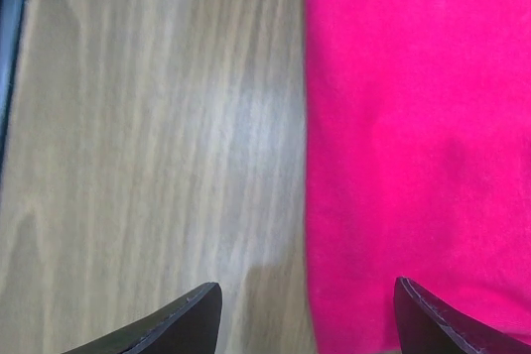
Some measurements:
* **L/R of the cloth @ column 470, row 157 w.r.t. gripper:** Right
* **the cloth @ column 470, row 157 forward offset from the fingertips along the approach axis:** 1.8 inches
